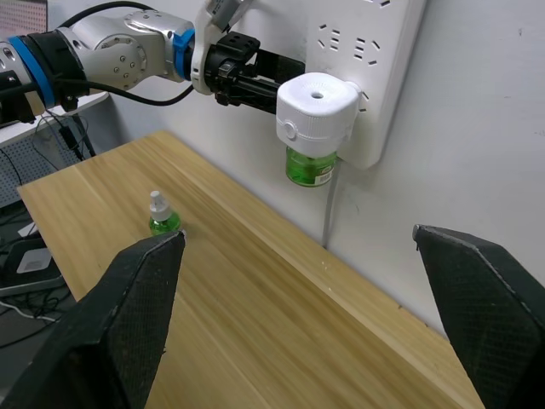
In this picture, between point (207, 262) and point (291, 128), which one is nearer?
point (291, 128)

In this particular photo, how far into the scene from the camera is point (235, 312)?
15.91 inches

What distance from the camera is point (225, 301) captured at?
0.42m

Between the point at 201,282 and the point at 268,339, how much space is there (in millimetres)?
118

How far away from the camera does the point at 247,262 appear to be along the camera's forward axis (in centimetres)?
46.4

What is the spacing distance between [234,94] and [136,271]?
261 mm

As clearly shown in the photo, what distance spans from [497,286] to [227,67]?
27.7 centimetres

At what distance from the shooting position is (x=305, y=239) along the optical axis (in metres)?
0.50

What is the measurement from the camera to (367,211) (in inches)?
16.74

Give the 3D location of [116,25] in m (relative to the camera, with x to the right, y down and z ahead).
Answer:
(-0.140, -0.158, 0.295)

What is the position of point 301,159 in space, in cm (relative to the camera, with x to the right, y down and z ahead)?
(2.3, -3.5, 27.1)

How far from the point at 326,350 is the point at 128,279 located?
348 mm

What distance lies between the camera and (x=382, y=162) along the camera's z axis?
1.183ft

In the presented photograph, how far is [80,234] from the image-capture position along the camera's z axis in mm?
509

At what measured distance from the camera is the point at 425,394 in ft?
1.10

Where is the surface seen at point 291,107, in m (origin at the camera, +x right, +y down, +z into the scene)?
(0.014, -0.068, 0.237)

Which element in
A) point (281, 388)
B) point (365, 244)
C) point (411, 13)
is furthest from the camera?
point (365, 244)

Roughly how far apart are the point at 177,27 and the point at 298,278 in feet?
1.06

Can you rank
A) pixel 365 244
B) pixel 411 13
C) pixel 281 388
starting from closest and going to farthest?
pixel 411 13, pixel 281 388, pixel 365 244

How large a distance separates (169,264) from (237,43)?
265mm

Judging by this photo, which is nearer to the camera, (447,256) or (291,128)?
(447,256)

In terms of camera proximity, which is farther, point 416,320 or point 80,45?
point 416,320

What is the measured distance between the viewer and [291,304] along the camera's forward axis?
1.360 feet
